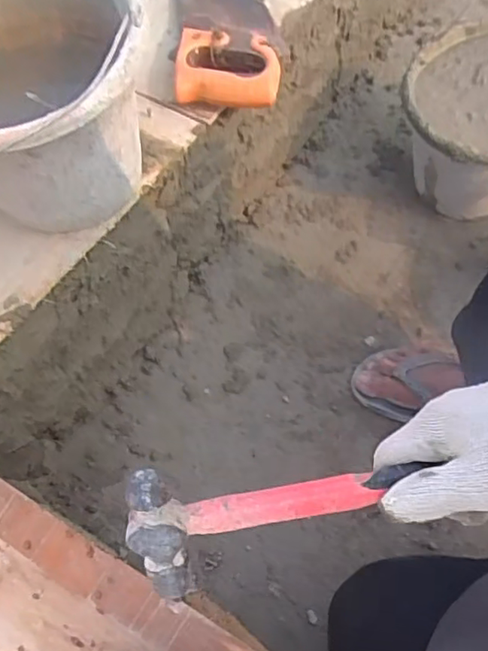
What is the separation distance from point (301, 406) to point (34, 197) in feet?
1.31

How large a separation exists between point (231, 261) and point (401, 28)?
0.56m

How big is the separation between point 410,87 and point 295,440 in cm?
48.9

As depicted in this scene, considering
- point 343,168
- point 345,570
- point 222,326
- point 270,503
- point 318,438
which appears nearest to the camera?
point 270,503

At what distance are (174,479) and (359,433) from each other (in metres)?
0.25

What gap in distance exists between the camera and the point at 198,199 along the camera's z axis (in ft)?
2.71

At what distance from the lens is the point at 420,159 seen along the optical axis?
0.91m

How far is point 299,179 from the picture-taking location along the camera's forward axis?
992 mm

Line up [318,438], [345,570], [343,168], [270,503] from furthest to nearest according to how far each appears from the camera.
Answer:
[343,168]
[318,438]
[345,570]
[270,503]

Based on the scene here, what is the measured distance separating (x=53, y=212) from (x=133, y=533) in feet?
1.23

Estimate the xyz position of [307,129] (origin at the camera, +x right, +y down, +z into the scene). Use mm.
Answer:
(102, -292, 1005)

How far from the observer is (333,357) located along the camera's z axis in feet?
2.76

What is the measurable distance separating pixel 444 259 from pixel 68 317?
553 mm

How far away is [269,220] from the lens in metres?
0.96

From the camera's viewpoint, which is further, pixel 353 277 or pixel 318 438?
pixel 353 277

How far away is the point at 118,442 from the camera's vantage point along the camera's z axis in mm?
774

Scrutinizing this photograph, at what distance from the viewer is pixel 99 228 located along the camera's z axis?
674 mm

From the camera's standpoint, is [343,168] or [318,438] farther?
[343,168]

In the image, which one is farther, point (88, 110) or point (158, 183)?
point (158, 183)

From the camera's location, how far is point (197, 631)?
47.6cm

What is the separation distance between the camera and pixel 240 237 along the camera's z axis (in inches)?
37.50

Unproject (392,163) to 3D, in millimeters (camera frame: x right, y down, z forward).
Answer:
(239, -247, 1014)

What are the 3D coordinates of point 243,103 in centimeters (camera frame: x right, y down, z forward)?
(0.2, -24.0, 74.2)
